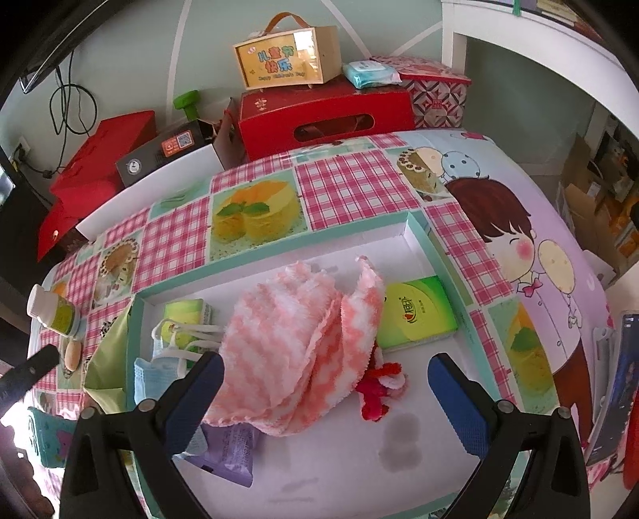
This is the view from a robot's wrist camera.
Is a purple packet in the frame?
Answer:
yes
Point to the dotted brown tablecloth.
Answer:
I'd need a view that shows the dotted brown tablecloth, and this one doesn't.
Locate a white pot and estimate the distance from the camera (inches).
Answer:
I can't spot any white pot.
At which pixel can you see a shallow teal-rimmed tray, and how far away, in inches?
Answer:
[415, 224], 8 inches
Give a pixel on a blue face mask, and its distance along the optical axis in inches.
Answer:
[156, 371], 6 inches
